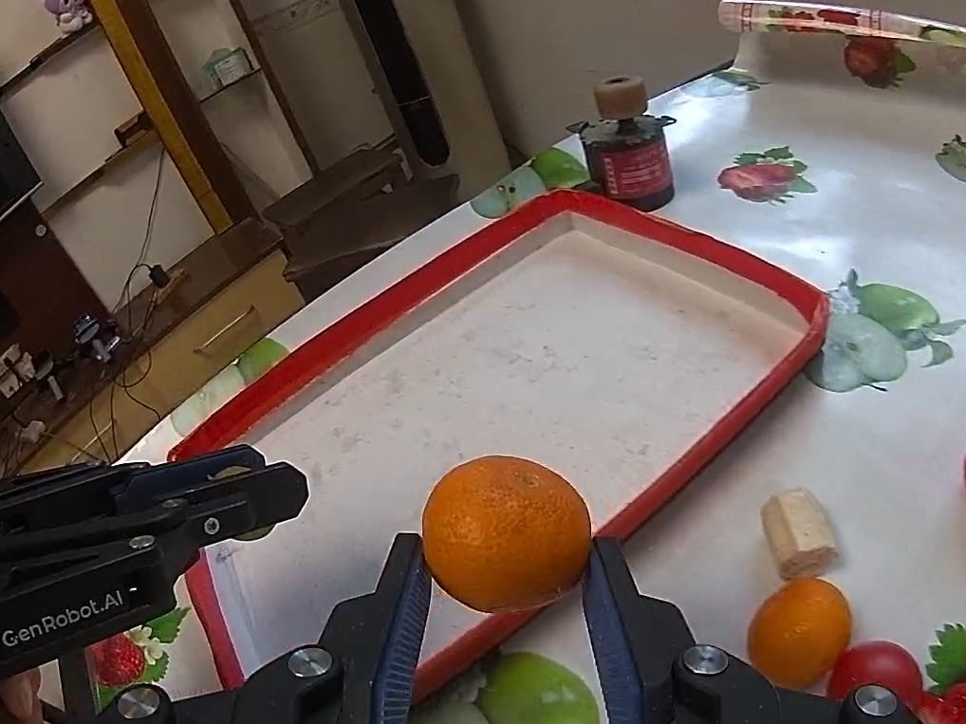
| the orange at (505, 529) width, estimated | 3.4 cm |
| distance the cherry tomato at (874, 661) to the orange at (505, 529) | 12.3 cm |
| the orange at (505, 529) z-depth | 10.8 cm |
| distance from camera to the cherry tomato at (874, 661) | 13.3 cm |
